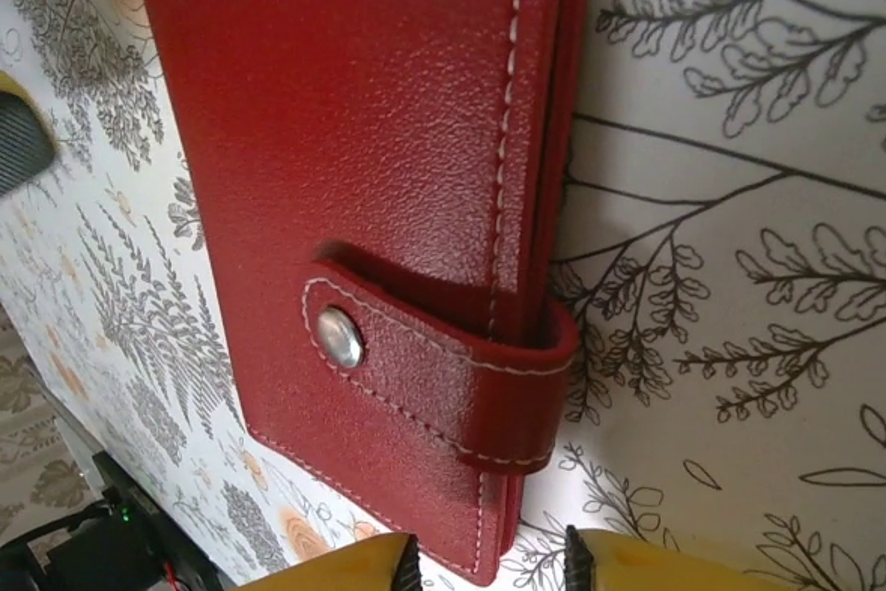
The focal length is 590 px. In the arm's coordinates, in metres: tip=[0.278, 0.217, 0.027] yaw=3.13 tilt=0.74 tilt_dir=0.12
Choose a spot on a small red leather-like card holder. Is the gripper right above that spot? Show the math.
Small red leather-like card holder: pixel (372, 119)
Going straight down, the gripper lands at: (555, 497)
Gap right in the image: about -0.022 m
Gap up in the image: about 0.064 m
Image right, in the arm's axes = (cos(yaw), sin(yaw)) = (cos(3.13), sin(3.13)) = (-1.000, 0.012)
Image up, in the arm's axes = (-sin(yaw), cos(yaw)) = (-0.012, -1.000)
Move = gap right * image right + gap up * image up = -0.022 * (-1.000, 0.012) + 0.064 * (-0.012, -1.000) = (0.021, -0.064) m
Target = tip + move = (0.278, 0.217) + (0.021, -0.064) = (0.299, 0.153) m
Length of the move = sqrt(0.021^2 + (-0.064)^2) = 0.067 m
Lined up (within 0.02 m)? 0.067 >= 0.02, so no
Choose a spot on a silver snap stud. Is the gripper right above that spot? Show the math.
Silver snap stud: pixel (339, 334)
Going straight down, the gripper lands at: (555, 497)
Gap right in the image: about -0.025 m
Gap up in the image: about 0.035 m
Image right, in the arm's axes = (cos(yaw), sin(yaw)) = (cos(3.13), sin(3.13)) = (-1.000, 0.012)
Image up, in the arm's axes = (-sin(yaw), cos(yaw)) = (-0.012, -1.000)
Move = gap right * image right + gap up * image up = -0.025 * (-1.000, 0.012) + 0.035 * (-0.012, -1.000) = (0.025, -0.035) m
Target = tip + move = (0.278, 0.217) + (0.025, -0.035) = (0.303, 0.182) m
Length of the move = sqrt(0.025^2 + (-0.035)^2) = 0.043 m
Lined up (within 0.02 m)? 0.043 >= 0.02, so no
